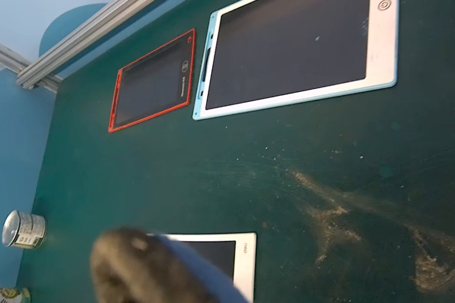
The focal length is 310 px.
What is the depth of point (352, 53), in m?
0.366
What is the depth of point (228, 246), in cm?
40.3
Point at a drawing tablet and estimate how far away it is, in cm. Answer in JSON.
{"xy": [302, 43], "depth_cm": 41.3}
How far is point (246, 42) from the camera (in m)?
0.477
